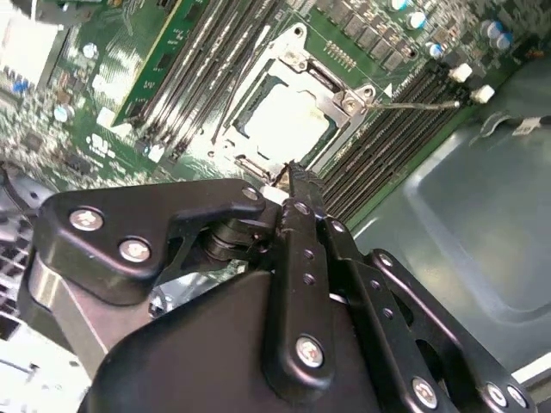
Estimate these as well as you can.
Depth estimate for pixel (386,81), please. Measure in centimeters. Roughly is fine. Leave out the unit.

21

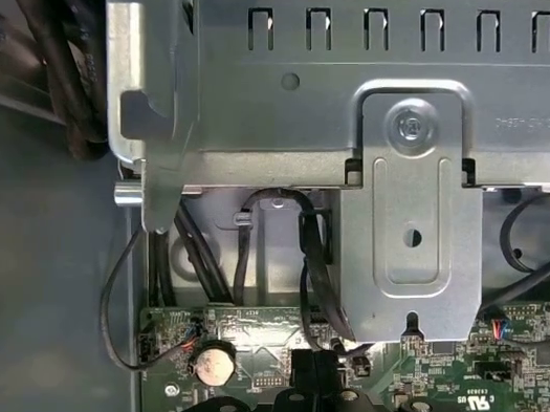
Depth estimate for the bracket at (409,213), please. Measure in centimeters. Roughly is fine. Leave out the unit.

14

